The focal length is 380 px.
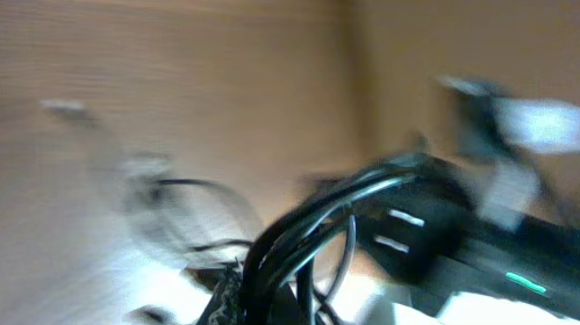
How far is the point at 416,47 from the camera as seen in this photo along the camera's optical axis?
36.19 inches

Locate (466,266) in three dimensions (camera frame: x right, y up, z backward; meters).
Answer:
(0.103, -0.061, -0.229)

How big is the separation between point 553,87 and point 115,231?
86.9cm

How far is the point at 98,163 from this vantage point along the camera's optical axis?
325 mm

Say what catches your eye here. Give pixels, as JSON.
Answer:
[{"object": "cables", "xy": [330, 202]}]

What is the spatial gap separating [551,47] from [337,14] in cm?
43.3

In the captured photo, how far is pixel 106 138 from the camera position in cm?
33.3

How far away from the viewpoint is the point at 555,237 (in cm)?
23.3

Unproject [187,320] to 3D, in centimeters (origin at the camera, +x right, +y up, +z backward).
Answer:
(-11.5, -17.8, -41.4)

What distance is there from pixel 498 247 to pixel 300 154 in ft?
1.41

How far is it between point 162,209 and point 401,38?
29.95 inches

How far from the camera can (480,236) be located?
9.00 inches

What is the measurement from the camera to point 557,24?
0.78 m

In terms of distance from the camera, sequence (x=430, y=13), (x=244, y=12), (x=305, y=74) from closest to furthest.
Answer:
(x=244, y=12)
(x=305, y=74)
(x=430, y=13)

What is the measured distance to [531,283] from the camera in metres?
0.23

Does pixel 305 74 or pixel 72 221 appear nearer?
pixel 72 221

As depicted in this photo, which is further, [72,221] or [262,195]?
[262,195]

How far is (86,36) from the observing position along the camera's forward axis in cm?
31.9
